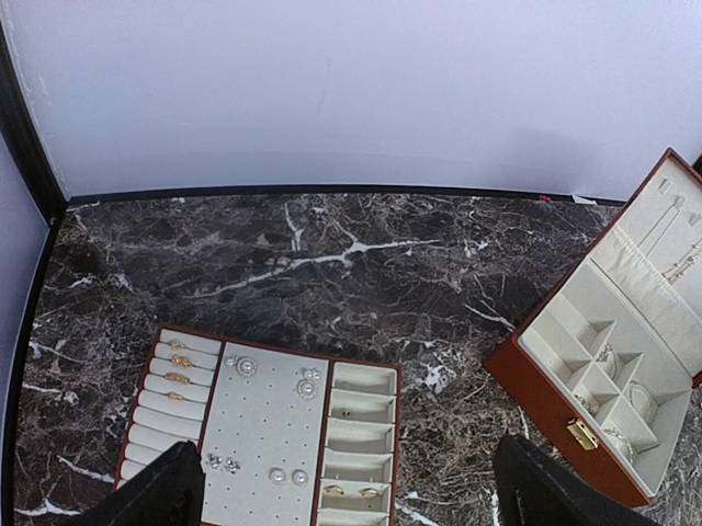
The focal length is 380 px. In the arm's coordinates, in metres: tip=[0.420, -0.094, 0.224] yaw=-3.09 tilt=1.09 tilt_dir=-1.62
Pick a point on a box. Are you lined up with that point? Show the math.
Box: pixel (293, 432)
Spot straight below the gripper: (301, 496)
Error right in the picture ≈ -0.007 m
Error up in the picture ≈ 0.049 m
Picture right, in the arm's axes = (cos(yaw), sin(yaw)) = (cos(-3.09), sin(-3.09)) = (-0.999, -0.052)
Picture up, in the arm's axes = (-sin(yaw), cos(yaw)) = (0.052, -0.999)
Move = error right × picture right + error up × picture up = -0.007 × (-0.999, -0.052) + 0.049 × (0.052, -0.999) = (0.010, -0.049) m
Target = tip + move = (0.420, -0.094) + (0.010, -0.049) = (0.430, -0.143) m
Distance to move = √(0.010² + (-0.049)²) = 0.050 m
Lined up (within 0.02 m)? 0.050 ≥ 0.02, so no
